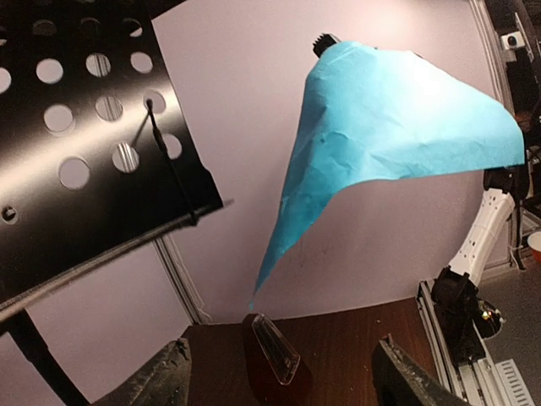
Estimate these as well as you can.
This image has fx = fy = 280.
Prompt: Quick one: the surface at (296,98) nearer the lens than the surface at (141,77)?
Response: No.

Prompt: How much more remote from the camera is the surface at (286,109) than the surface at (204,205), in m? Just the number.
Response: 0.418

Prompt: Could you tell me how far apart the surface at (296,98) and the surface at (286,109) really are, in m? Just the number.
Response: 0.036

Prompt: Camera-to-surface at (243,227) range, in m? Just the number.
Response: 0.768

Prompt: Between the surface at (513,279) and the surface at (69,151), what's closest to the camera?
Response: surface at (69,151)

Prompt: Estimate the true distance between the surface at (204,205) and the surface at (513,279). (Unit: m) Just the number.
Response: 0.745

